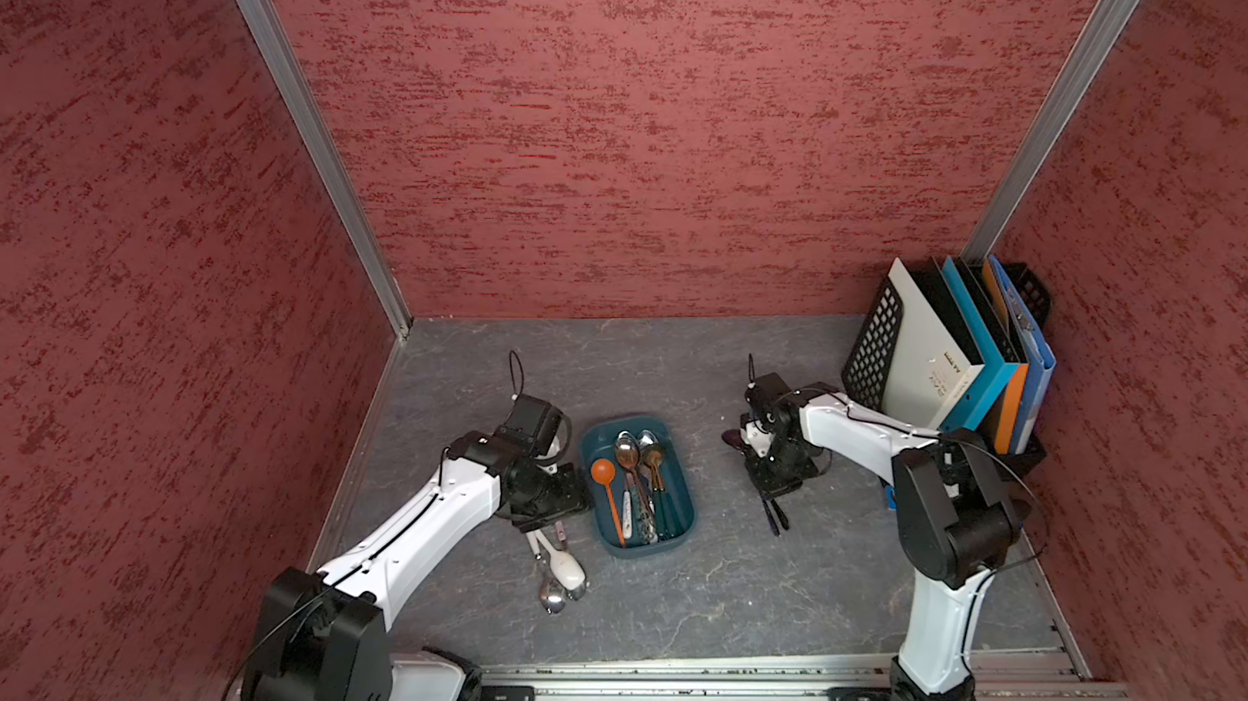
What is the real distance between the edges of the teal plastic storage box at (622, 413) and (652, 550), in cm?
23.8
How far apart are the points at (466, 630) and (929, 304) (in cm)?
84.6
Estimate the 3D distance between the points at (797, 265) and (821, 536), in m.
0.546
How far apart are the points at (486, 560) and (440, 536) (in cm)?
42.1
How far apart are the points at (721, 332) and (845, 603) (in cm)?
59.2
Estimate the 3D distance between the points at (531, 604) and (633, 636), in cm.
16.4
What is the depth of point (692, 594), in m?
0.864
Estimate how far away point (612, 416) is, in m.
1.069
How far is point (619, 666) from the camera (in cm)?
81.2
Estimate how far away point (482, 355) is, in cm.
117.3
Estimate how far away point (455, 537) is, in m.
0.539
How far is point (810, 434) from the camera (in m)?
0.707
